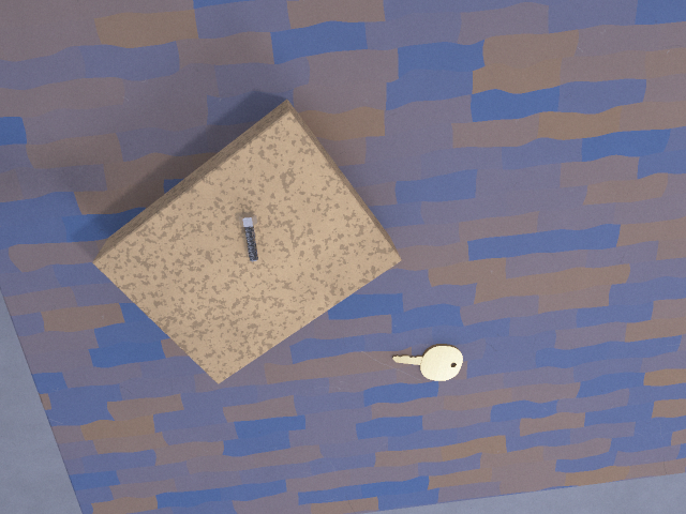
what depth is the box located at (x=209, y=255) at approx. 30.0 cm
I'd like the distance from the camera to the key located at (x=435, y=361). approx. 38.5 cm
distance camera the surface at (x=377, y=8) approx. 29.3 cm
depth from camera for the bolt located at (x=250, y=233) approx. 29.1 cm
